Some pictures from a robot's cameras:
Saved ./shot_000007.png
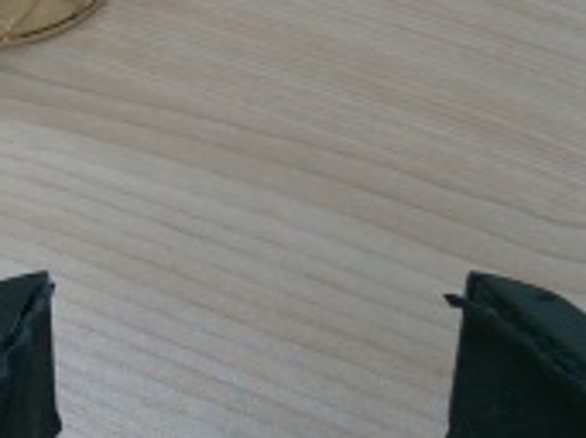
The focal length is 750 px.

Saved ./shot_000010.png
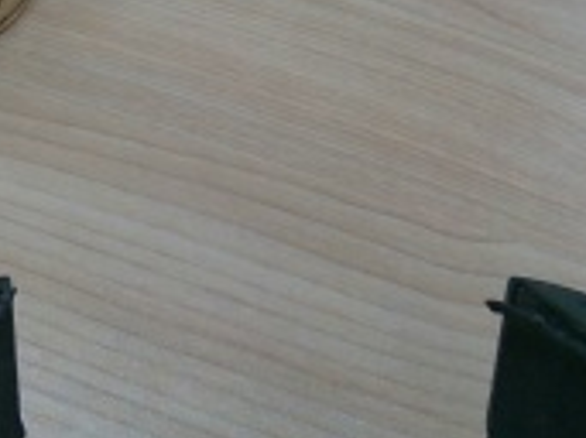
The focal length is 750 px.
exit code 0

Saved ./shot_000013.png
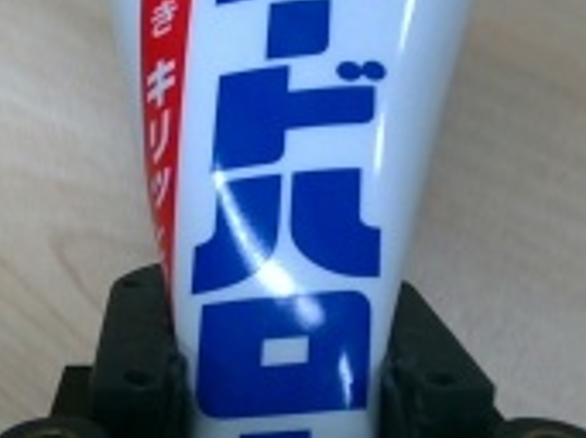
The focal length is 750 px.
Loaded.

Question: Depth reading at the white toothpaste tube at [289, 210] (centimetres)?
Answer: 8.5

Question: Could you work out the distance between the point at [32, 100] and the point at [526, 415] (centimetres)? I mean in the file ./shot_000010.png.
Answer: 15.1

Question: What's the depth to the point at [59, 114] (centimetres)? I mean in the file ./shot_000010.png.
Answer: 19.3

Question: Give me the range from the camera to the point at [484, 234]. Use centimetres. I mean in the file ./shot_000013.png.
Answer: 14.1

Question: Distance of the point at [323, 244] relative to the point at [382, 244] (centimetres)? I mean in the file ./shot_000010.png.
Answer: 1.4

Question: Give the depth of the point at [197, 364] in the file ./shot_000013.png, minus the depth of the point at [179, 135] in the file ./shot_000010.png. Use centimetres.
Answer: -11.0

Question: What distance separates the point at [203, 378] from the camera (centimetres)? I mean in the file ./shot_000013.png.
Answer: 8.2

